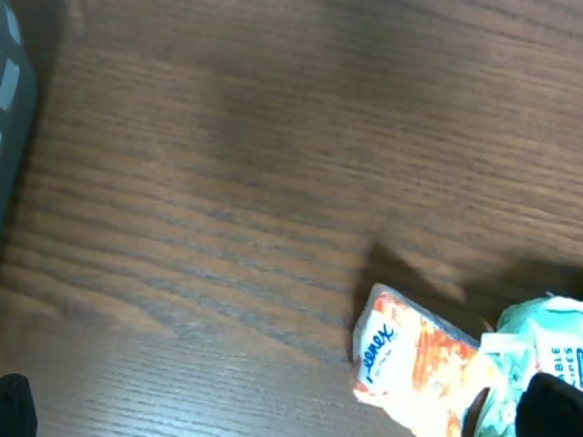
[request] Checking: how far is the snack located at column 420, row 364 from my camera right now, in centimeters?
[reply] 21.6 centimeters
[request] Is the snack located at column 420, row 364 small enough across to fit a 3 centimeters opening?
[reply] no
